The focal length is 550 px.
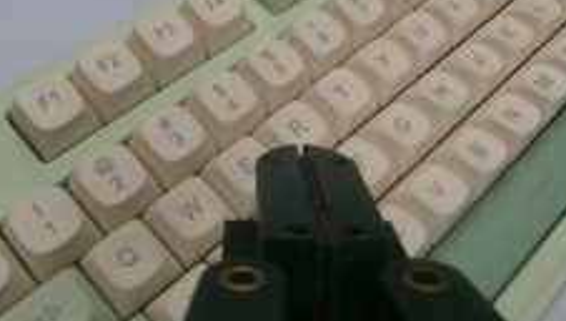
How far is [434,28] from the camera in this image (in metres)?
0.178

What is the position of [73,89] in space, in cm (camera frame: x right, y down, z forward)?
(-5.5, -1.9, 14.0)

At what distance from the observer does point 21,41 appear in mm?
197

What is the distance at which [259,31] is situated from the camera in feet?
0.567

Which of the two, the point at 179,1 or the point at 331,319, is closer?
the point at 331,319

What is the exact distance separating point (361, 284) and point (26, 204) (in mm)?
86

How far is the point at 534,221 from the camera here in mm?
147

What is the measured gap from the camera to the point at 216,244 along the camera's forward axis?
134 millimetres

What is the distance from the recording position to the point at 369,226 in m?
0.077

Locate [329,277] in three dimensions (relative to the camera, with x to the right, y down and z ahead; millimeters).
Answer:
(6, 16, 75)

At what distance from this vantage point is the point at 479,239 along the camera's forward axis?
0.466 ft

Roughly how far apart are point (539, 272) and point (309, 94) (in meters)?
0.077

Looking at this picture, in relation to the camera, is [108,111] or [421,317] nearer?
[421,317]

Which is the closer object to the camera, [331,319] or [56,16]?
[331,319]

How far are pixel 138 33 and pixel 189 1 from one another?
0.064 feet

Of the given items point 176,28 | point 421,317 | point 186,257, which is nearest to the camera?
point 421,317

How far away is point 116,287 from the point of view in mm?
120

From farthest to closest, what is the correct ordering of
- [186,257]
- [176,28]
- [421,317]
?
[176,28] > [186,257] > [421,317]

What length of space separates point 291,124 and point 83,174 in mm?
57

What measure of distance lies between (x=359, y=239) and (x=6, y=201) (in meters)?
0.098

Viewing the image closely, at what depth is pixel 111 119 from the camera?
14.7cm

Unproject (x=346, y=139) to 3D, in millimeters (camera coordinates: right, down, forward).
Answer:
(18, -6, 156)

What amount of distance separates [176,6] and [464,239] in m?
0.110
